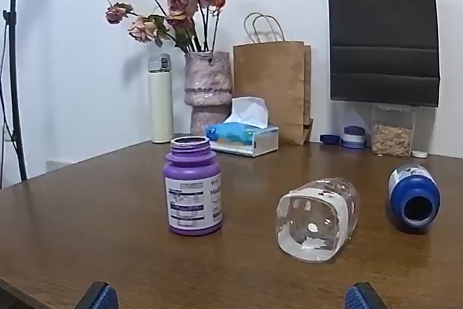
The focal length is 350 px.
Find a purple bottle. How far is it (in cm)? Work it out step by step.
Pixel: (192, 186)
Endpoints: (163, 186), (220, 183)
Size in pixels = √((220 − 163)² + (186 − 183)²) = 57 px
Physical size ≈ 6.0 cm
Depth = focal length × physical size / size in pixels = 350 × 6.0 / 57 = 36.8 cm
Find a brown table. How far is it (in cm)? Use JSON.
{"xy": [237, 292], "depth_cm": 27.5}
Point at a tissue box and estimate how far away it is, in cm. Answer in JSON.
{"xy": [242, 134], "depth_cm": 72.7}
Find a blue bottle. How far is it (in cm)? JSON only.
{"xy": [413, 197], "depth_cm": 36.1}
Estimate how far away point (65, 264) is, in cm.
31.4
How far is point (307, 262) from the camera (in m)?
0.317
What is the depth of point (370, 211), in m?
0.430
